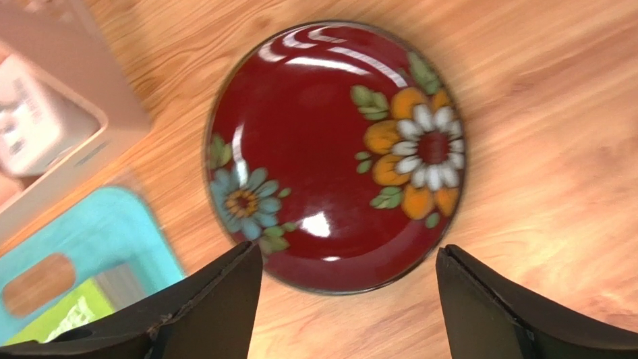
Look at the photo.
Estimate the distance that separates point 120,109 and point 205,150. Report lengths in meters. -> 0.061 m
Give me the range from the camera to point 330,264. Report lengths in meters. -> 0.265 m
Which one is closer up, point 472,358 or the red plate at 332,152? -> point 472,358
